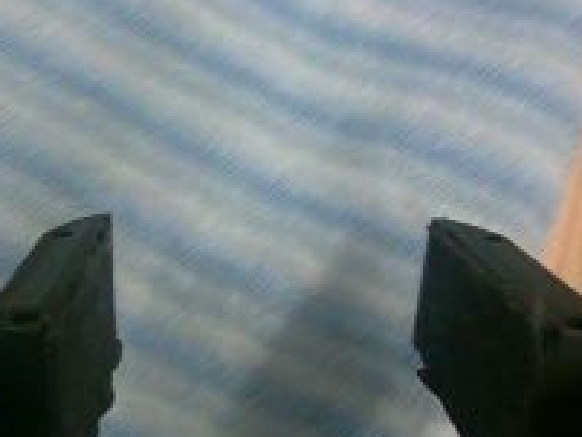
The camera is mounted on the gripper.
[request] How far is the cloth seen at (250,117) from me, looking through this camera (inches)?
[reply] 5.9 in.
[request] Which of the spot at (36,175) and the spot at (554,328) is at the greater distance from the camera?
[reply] The spot at (36,175).
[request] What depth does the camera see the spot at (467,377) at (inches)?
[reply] 3.7 in.
